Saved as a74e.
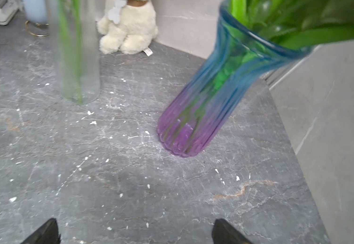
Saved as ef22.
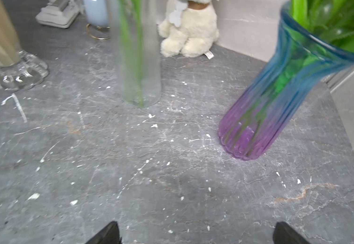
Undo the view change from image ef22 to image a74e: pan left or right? left
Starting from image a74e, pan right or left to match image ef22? left
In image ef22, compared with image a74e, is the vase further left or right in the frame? right
